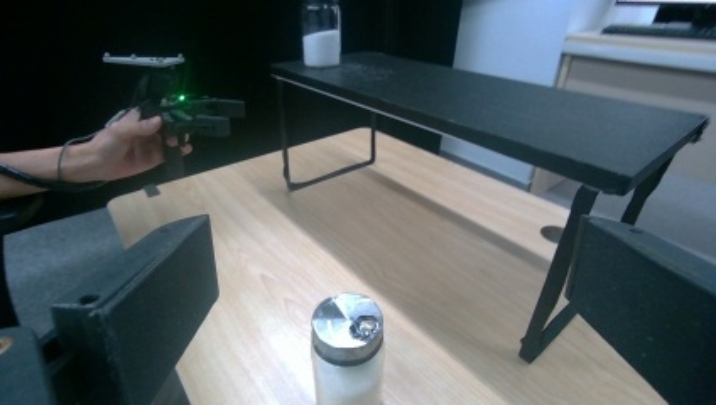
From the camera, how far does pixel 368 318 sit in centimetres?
31.7

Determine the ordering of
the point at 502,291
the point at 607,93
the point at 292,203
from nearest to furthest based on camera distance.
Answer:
the point at 502,291 < the point at 292,203 < the point at 607,93

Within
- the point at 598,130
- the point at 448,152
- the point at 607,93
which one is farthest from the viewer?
the point at 448,152

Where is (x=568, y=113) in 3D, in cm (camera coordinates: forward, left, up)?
(42.5, -24.5, 10.3)

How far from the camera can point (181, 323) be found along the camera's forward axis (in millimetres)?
76

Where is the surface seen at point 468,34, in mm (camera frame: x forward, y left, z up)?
(2030, -615, 932)

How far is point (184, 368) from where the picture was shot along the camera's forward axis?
1.398 feet

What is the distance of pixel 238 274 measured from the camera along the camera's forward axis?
56.5 cm

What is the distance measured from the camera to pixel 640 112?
43.4 centimetres

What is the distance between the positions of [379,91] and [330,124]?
0.914 metres

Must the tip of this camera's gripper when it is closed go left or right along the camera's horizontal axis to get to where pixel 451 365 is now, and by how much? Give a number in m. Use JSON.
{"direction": "right", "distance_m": 0.101}

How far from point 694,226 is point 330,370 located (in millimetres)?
2209

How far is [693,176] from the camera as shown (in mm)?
1416

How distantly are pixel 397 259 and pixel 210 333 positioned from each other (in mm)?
294

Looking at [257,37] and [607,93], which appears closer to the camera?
[257,37]

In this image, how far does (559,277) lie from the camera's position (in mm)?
373

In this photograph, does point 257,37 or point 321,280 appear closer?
point 321,280

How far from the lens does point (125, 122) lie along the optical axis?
1.683 ft

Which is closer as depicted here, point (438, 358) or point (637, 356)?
point (637, 356)

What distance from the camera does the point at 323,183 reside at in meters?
0.820

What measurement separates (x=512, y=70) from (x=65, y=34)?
1837 millimetres

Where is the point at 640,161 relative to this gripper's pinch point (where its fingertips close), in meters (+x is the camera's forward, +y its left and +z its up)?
(0.207, -0.239, 0.043)

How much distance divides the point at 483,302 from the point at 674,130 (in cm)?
29.9

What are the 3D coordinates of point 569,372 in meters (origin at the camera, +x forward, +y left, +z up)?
(0.424, -0.247, -0.198)

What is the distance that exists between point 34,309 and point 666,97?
231.8 cm

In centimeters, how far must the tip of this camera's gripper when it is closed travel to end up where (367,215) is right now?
60.0

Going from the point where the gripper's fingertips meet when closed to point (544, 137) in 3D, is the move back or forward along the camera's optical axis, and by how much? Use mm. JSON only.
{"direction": "forward", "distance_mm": 250}
